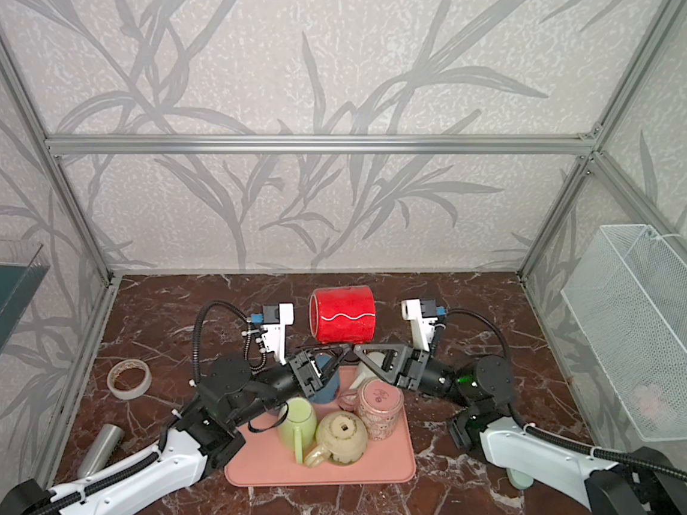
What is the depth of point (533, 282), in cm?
126.2
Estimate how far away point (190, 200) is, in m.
1.102
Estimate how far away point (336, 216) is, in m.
1.150
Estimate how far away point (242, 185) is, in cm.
107.7
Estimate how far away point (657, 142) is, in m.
0.834
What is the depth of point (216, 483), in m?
0.872
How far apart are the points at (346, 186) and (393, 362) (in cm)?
55.6
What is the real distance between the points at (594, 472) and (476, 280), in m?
0.830
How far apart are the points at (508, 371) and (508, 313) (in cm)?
60.3
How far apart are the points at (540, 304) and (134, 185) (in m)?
1.119
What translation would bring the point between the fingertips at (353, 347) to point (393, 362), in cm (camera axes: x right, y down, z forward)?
6.0, 2.3, -1.7
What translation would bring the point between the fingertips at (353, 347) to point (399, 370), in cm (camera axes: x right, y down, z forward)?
6.6, 3.3, -2.7
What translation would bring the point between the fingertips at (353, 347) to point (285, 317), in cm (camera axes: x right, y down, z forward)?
-10.7, -4.7, -4.4
